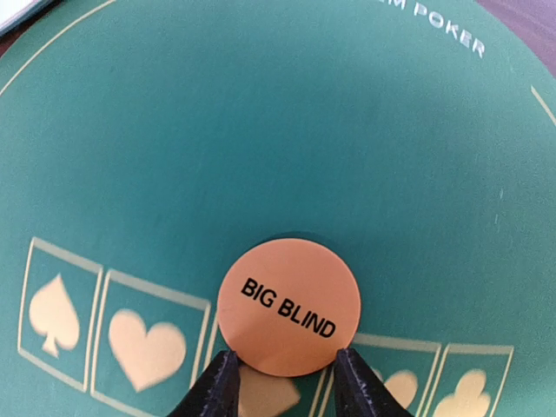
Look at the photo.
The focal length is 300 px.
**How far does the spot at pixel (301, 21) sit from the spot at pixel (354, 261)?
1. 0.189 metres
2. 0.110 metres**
2. 0.110 metres

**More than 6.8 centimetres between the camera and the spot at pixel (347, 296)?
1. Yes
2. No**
1. Yes

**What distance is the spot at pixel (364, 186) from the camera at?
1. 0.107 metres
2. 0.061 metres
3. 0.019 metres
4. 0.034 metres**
1. 0.107 metres

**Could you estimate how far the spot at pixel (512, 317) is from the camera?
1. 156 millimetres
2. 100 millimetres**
2. 100 millimetres

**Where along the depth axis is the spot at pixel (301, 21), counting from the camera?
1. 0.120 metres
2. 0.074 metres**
1. 0.120 metres

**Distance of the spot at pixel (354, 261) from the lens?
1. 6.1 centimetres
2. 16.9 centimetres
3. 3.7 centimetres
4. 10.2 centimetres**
4. 10.2 centimetres

